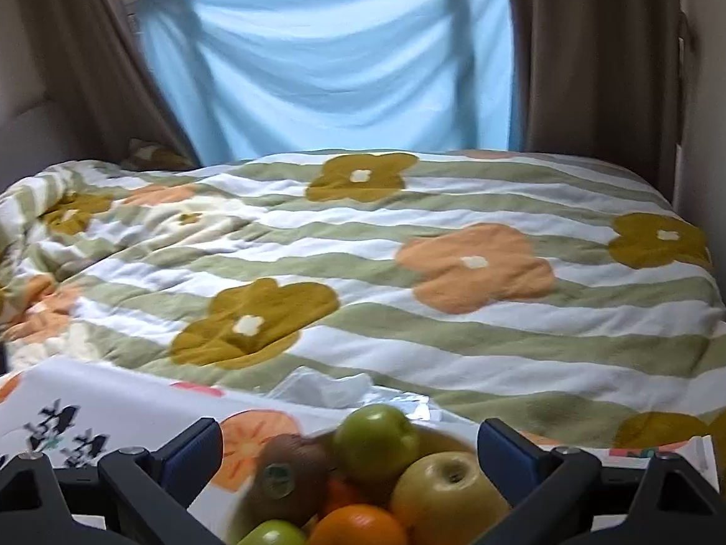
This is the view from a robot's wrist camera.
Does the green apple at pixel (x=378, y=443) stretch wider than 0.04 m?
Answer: Yes.
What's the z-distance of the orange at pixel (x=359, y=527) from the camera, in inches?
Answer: About 9.1 in.
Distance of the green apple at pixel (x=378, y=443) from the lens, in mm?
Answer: About 281 mm.
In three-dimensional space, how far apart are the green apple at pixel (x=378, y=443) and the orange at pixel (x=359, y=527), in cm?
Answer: About 6.2 cm.
